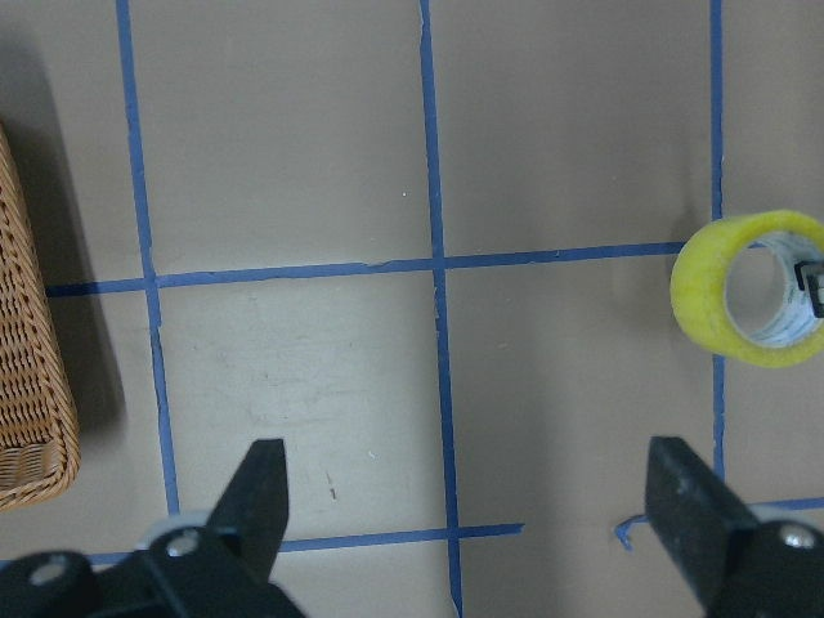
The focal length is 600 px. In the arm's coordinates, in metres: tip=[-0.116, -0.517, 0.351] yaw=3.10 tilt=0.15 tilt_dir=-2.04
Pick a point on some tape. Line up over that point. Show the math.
Tape: pixel (791, 337)
Where the gripper would land: (421, 322)
Gap right in the image ≈ 0.281 m
Gap up in the image ≈ -0.009 m
Image right, in the arm's axes = (cos(yaw), sin(yaw)) = (cos(3.10), sin(3.10)) = (-0.999, 0.042)
Image up, in the arm's axes = (-sin(yaw), cos(yaw)) = (-0.042, -0.999)
Move = gap right * image right + gap up * image up = 0.281 * (-0.999, 0.042) + (-0.009) * (-0.042, -0.999) = (-0.280, 0.021) m
Goal = tip + move = (-0.116, -0.517) + (-0.280, 0.021) = (-0.396, -0.496) m
Length of the move = sqrt((-0.280)^2 + 0.021^2) = 0.281 m
Already lined up (within 0.02 m)? 0.281 >= 0.02, so no
